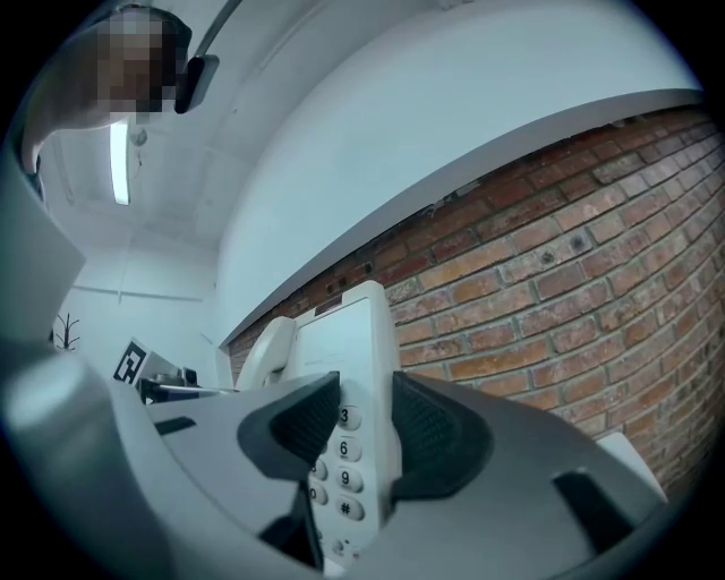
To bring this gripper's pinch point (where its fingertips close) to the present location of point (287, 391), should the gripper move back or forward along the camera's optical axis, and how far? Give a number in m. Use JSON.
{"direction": "back", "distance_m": 0.034}

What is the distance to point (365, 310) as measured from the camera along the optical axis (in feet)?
0.411

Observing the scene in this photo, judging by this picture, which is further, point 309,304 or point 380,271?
point 309,304

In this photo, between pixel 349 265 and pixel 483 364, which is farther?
pixel 349 265

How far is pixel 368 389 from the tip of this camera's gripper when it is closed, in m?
0.015

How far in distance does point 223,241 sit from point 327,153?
244.2 cm

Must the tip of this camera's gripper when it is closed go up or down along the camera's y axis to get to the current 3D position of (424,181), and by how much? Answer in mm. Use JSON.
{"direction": "up", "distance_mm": 285}

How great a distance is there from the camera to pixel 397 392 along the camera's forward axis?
94 millimetres

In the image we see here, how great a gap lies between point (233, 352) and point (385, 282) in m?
2.188

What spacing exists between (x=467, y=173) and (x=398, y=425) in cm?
45.8

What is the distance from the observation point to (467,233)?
37.7 centimetres

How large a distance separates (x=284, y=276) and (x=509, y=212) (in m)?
0.734

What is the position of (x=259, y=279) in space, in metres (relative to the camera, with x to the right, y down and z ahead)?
(-0.547, -0.053, 0.809)

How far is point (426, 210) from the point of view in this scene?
44.6 centimetres

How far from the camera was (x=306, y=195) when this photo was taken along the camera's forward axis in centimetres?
59.7

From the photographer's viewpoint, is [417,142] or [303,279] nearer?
[417,142]

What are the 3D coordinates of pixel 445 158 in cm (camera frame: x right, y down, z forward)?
(16.5, -27.0, 28.1)

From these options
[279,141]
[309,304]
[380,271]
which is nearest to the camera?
[380,271]

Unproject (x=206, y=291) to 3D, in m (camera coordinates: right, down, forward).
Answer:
(-2.422, 0.034, 2.071)

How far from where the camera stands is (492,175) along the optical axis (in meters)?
0.334

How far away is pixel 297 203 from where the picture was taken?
2.090 ft

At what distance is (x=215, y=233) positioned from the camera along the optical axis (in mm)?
2176

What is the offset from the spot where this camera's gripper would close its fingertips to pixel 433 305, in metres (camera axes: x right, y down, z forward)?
(0.181, -0.013, 0.312)

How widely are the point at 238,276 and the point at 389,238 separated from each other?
1.230 meters

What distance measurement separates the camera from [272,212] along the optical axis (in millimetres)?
813

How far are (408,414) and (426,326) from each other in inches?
14.53

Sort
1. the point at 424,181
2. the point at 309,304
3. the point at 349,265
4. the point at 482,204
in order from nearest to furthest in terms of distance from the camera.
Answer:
the point at 424,181 < the point at 482,204 < the point at 349,265 < the point at 309,304
